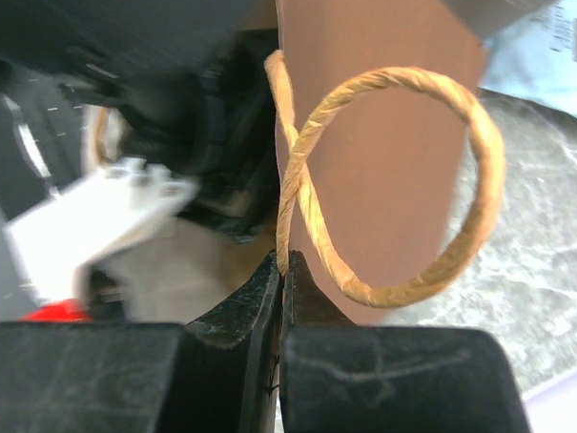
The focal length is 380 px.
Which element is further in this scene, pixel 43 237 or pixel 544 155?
pixel 544 155

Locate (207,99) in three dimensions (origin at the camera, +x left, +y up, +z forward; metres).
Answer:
(0.029, 0.042, 0.134)

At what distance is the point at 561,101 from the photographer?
0.43 meters

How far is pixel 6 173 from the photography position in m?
0.37

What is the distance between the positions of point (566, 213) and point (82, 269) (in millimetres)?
563

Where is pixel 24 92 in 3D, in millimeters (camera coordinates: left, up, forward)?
(258, 121, 369)

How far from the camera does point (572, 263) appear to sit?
19.26 inches

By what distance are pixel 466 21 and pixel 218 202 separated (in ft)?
1.08

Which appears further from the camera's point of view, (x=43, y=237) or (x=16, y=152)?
(x=16, y=152)

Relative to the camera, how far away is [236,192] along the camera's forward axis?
14.8 centimetres

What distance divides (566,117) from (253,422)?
56.9cm

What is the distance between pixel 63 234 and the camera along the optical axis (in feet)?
0.47

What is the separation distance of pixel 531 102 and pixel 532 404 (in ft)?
1.33

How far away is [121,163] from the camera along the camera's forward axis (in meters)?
0.16

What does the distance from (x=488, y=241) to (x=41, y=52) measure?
504mm

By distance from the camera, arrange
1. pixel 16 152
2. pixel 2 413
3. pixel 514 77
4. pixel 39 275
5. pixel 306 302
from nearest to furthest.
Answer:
1. pixel 2 413
2. pixel 306 302
3. pixel 39 275
4. pixel 16 152
5. pixel 514 77

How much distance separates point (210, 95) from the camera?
0.14m

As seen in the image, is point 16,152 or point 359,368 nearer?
point 359,368

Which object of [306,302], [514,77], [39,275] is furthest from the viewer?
[514,77]

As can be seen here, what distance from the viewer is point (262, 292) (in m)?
0.10

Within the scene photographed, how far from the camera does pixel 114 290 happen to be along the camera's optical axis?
5.77 inches

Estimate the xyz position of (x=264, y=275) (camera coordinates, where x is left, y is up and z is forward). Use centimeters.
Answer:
(0.7, -1.8, 11.5)
